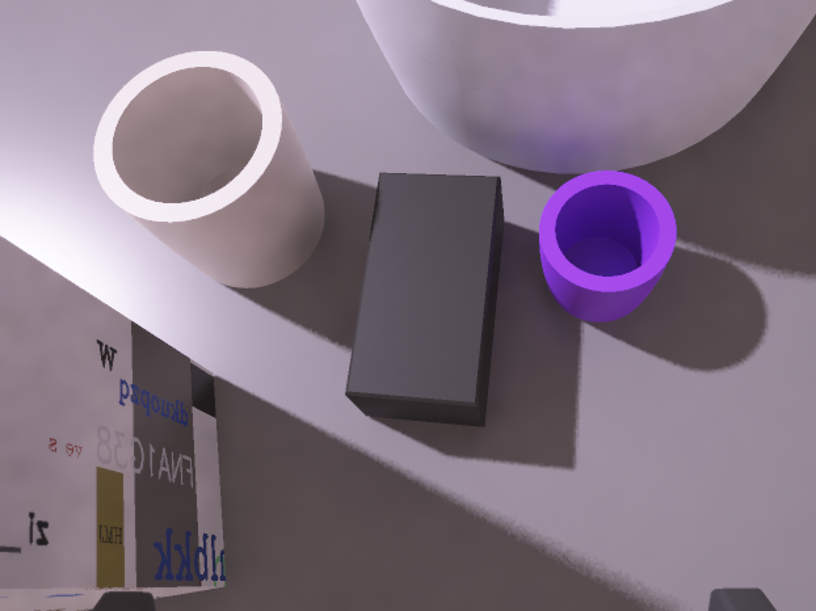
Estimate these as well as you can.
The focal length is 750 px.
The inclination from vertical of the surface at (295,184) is 2°.
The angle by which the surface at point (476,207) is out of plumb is 90°.
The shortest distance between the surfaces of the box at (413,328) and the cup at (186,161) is 20 millimeters.
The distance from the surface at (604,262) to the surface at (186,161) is 121 millimeters.
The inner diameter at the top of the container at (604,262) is 24 millimeters.
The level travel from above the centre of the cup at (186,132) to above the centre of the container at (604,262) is 102 millimeters.
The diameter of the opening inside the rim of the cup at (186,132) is 39 millimeters.
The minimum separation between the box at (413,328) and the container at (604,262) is 11 millimeters.
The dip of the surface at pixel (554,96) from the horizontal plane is 85°.
